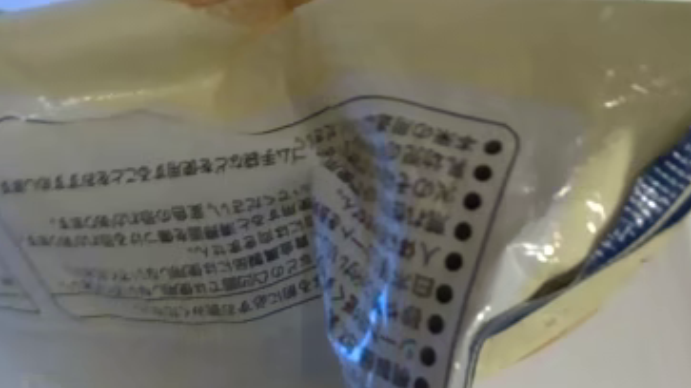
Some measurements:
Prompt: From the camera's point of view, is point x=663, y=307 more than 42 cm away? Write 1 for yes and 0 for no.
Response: 0

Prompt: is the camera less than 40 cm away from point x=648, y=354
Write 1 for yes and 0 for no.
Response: 1

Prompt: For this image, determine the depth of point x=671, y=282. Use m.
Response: 0.216 m.

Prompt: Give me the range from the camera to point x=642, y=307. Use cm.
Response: 22.2 cm.

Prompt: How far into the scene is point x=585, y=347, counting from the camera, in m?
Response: 0.235 m.

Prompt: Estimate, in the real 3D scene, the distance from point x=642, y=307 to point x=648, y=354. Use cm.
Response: 2.5 cm.

